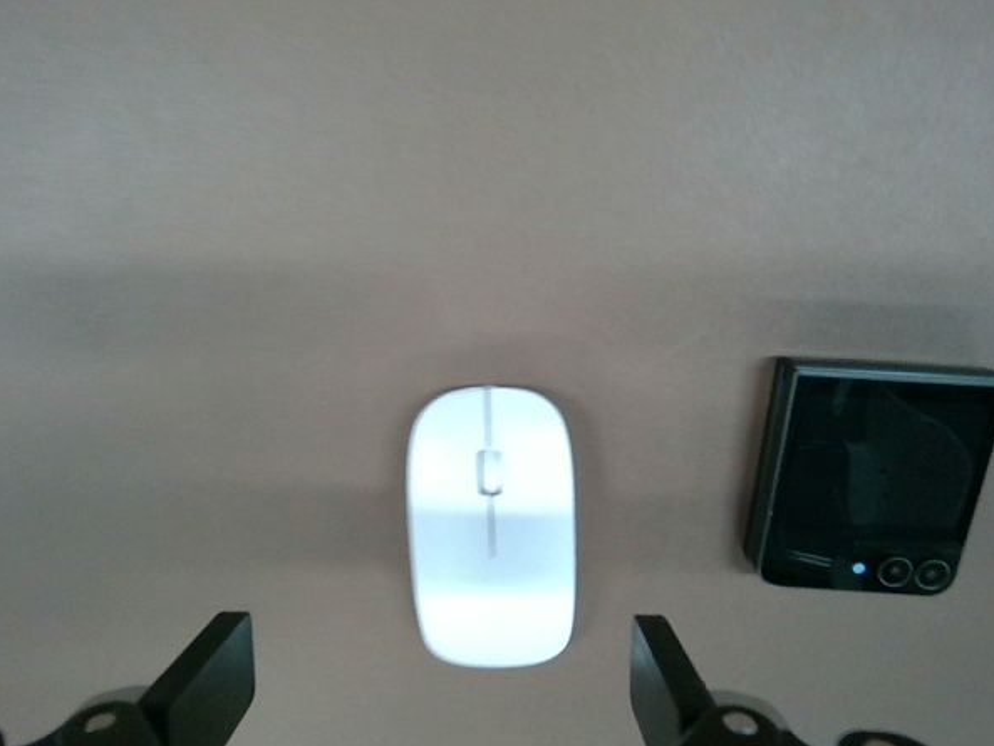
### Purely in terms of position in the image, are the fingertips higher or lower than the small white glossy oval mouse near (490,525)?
Lower

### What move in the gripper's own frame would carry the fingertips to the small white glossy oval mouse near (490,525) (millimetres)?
Right: 13 millimeters; up: 16 millimeters; forward: 60 millimeters

